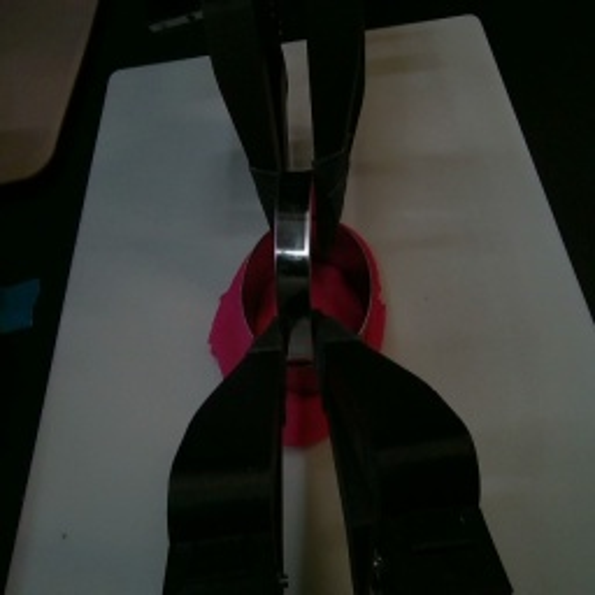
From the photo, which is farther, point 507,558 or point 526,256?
point 526,256

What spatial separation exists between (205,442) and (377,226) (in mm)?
144

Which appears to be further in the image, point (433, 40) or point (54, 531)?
point (433, 40)

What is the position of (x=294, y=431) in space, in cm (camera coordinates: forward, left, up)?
(15.7, 0.3, -4.2)

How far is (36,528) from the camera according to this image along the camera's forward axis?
16.3 centimetres

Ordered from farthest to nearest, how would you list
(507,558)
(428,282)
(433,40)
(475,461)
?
(433,40) → (428,282) → (507,558) → (475,461)

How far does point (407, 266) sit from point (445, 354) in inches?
1.52

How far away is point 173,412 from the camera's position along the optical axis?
176 millimetres

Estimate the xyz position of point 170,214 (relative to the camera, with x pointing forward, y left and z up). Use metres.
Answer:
(0.213, 0.076, 0.039)

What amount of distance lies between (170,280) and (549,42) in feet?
0.87

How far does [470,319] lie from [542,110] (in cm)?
12.1

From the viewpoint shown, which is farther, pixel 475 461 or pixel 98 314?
pixel 98 314

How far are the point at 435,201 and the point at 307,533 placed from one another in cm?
14.3

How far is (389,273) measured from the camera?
7.40 inches

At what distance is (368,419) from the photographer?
85 millimetres

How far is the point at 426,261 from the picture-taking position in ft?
0.62

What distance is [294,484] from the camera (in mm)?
158

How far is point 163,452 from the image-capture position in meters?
0.17

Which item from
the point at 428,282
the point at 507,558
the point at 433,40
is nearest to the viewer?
the point at 507,558

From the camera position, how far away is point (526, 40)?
0.24m

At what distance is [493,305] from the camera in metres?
0.18

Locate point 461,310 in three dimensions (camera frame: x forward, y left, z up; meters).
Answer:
(0.179, -0.080, -0.003)

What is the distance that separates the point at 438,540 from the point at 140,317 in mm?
169
